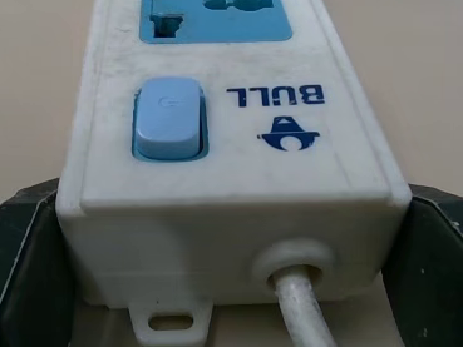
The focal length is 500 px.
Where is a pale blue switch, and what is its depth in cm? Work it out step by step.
Location: (168, 102)
Endpoints: (134, 117), (201, 119)
Span in the image = √((201 - 134)² + (119 - 117)²) = 67 px
Actual span ≈ 1.1 cm
Distance from the camera = focal length × actual span / span in the image = 500 × 1.1 / 67 = 8.2 cm
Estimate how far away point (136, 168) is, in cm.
7.9
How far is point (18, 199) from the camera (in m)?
0.080
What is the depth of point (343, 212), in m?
0.076
